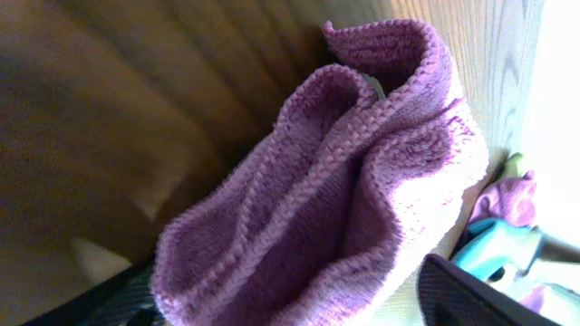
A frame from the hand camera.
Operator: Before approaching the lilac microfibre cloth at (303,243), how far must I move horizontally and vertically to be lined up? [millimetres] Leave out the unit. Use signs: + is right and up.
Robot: 4, 18
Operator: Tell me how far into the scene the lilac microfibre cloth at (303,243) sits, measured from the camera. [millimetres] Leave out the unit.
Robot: 79
